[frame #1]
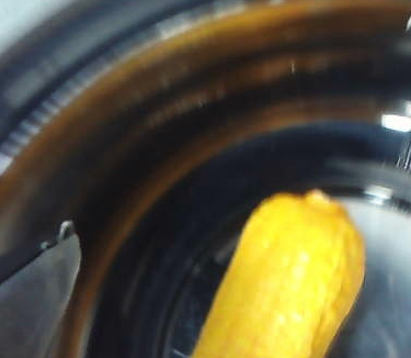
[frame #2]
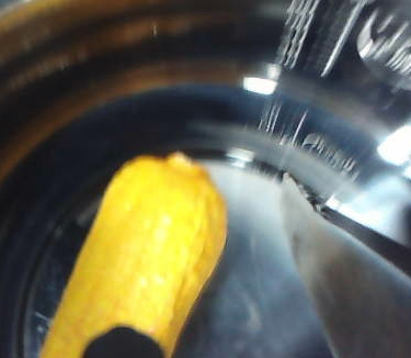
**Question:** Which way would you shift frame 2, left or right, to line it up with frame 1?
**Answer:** right

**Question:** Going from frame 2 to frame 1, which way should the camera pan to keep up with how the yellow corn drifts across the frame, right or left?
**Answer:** right

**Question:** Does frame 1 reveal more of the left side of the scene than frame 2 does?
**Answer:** yes

